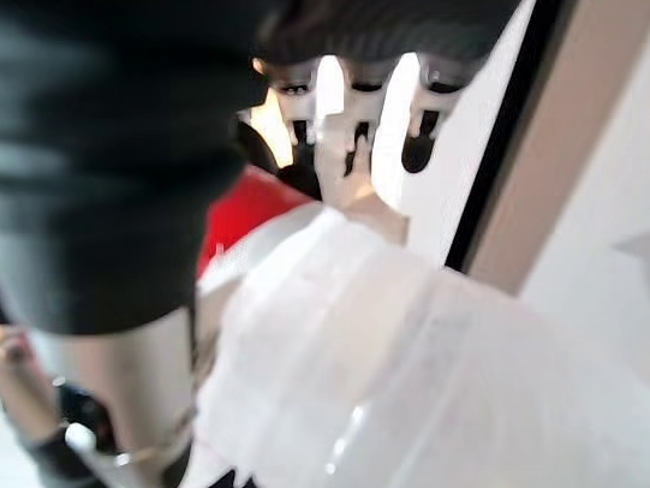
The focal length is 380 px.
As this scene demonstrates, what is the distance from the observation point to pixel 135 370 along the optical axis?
6.6 centimetres

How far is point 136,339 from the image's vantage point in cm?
6.3

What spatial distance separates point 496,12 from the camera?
0.080 meters

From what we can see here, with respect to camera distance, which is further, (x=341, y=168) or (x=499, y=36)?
(x=341, y=168)

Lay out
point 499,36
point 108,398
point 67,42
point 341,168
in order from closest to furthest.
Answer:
point 67,42, point 108,398, point 499,36, point 341,168

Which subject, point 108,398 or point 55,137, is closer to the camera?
point 55,137

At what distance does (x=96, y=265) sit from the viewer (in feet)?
0.176

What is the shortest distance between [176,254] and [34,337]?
0.097 feet

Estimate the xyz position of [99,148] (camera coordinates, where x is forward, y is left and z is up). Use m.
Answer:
(0.049, 0.030, 0.012)

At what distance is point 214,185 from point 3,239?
0.102 feet

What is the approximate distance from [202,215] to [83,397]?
0.142ft

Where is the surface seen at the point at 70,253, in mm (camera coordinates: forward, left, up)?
(52, 36, -1)

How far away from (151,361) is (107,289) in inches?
0.73

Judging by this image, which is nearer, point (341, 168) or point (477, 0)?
point (477, 0)

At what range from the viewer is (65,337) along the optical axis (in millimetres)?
60

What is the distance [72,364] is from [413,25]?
90mm

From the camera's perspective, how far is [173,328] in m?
0.067

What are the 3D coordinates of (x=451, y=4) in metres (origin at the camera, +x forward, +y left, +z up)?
(0.075, -0.023, 0.044)

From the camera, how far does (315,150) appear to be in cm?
18.7

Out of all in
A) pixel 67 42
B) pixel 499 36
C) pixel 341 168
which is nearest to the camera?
pixel 67 42

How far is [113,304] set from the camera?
0.058 m

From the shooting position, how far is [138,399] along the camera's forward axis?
70mm

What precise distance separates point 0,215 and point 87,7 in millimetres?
30
